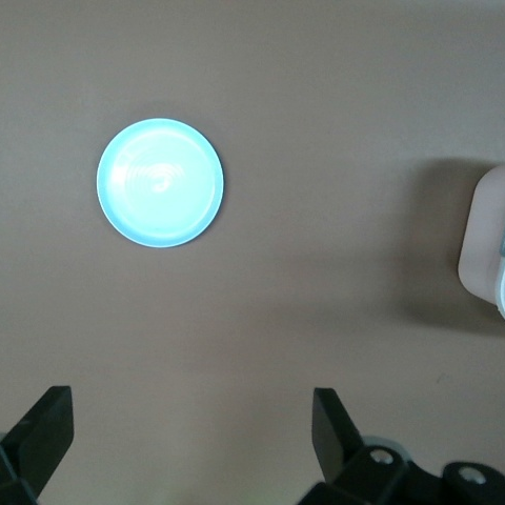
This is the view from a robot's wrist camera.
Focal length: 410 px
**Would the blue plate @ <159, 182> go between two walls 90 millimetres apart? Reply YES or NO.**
NO.

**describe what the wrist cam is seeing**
A plain grayish surface with a round light-blue plate or disc lying on it, left of center toward the top. A white rounded object with some blue on it is cut off at the right edge and casts a shadow. The two black gripper fingers show at the bottom, open.

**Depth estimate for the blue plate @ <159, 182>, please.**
605 millimetres.

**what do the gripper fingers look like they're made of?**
Black plastic or painted metal

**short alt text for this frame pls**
Open black gripper over a gray surface with a light-blue disc

